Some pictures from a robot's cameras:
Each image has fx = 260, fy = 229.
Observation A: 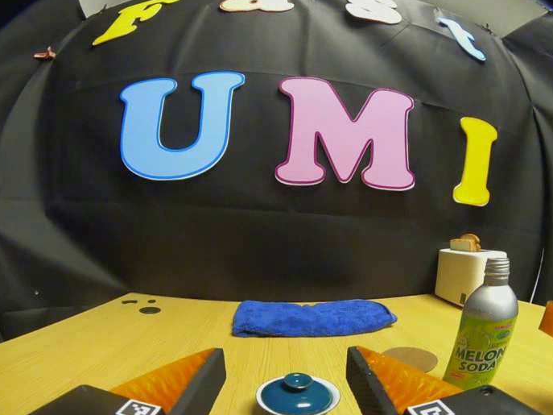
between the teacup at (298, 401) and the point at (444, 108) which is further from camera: The point at (444, 108).
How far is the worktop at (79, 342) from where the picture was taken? Depth: 11.6 in.
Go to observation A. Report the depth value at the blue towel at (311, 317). The depth is 18.8 in.
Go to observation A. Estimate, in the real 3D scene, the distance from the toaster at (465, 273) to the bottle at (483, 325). About 18.1 in, straight-line.
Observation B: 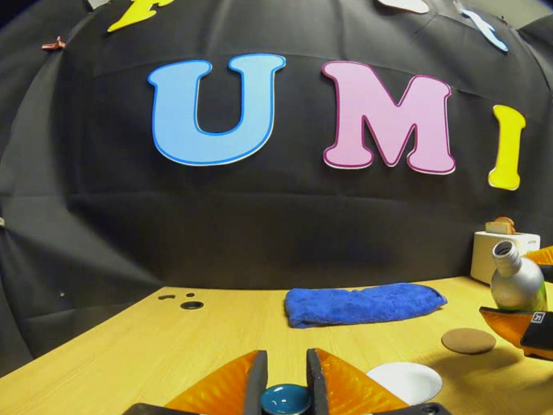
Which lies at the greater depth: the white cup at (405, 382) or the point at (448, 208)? The point at (448, 208) is further away.
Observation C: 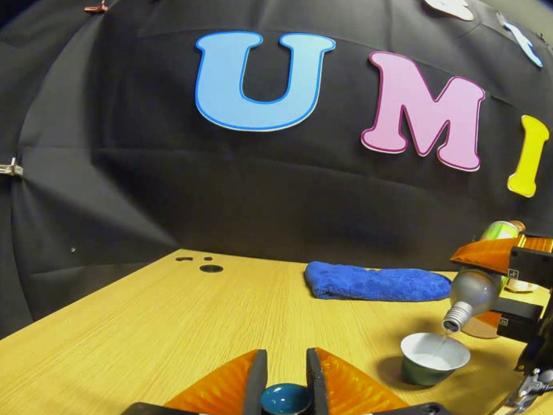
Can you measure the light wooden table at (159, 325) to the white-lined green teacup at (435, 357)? Around 13.6 in, point to point.
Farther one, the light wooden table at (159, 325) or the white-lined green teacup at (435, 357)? The light wooden table is further.
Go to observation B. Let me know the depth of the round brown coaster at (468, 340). Maybe 10.9 in.
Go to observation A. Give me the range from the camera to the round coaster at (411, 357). Somewhere near 11.8 in.
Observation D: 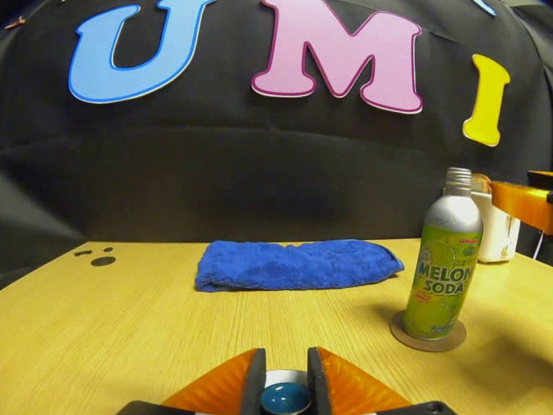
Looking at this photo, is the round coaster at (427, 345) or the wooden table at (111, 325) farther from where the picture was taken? The wooden table lies farther out.
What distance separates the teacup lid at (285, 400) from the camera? That's 3.2 in.
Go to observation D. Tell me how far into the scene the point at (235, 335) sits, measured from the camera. About 9.4 in from the camera.
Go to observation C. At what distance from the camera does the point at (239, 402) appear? 2.9 in from the camera.
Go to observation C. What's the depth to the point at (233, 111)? Somewhere near 21.8 in.
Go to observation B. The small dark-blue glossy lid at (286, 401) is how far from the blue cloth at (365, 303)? They're about 17.2 in apart.
